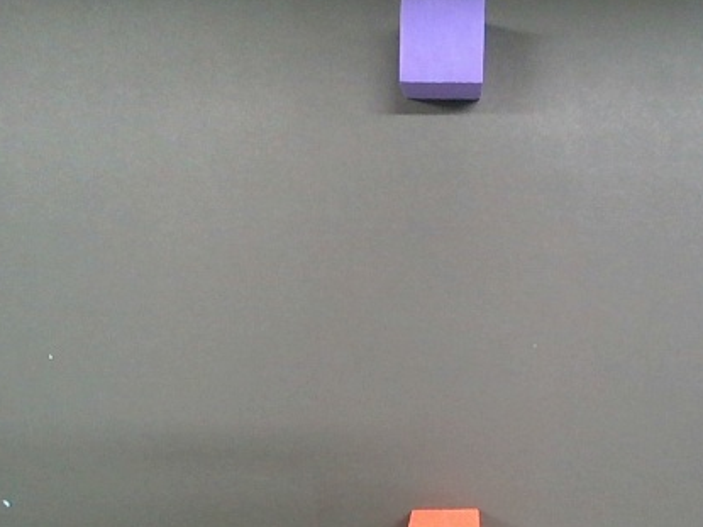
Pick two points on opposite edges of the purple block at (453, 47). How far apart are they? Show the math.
Physical size ≈ 6.1 cm
Endpoints: (400, 47), (483, 47)
Apparent size = 483 - 400 = 83 px
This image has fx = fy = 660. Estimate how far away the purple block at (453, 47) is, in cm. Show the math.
Depth = focal length × physical size / apparent size = 660 × 6.1 / 83 = 48.5 cm
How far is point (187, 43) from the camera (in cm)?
53.6
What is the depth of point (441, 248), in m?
0.553
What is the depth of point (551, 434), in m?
0.573
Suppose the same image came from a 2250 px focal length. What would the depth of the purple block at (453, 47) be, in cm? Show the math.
Depth = focal length × physical size / apparent size = 2250 × 6.1 / 83 = 165.4 cm
